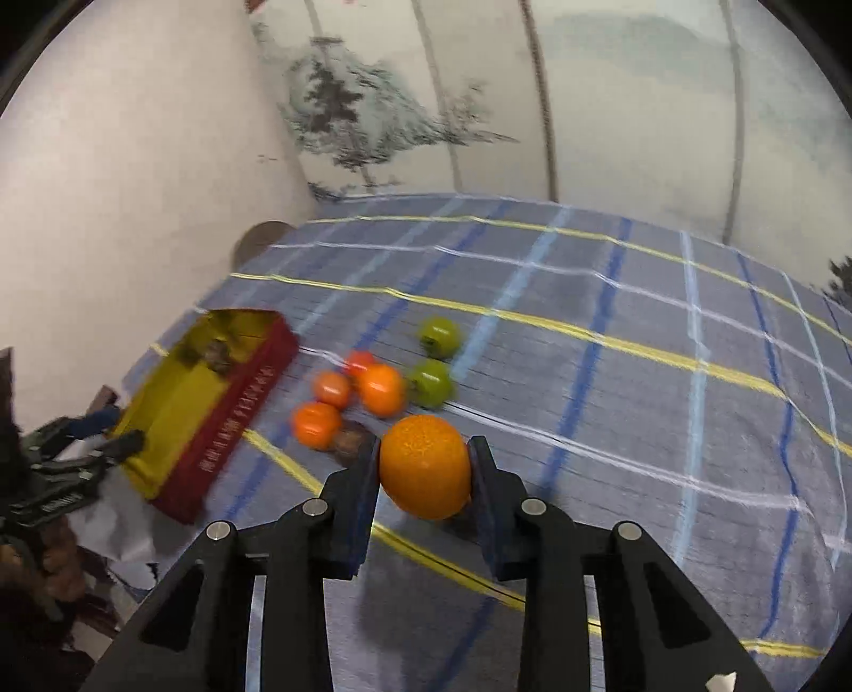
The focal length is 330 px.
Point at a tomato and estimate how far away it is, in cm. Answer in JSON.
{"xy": [333, 387], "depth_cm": 25.6}
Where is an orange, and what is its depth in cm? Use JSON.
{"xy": [424, 464], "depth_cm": 10.1}
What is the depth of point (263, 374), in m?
0.29
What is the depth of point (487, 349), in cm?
28.3
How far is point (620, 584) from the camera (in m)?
0.05
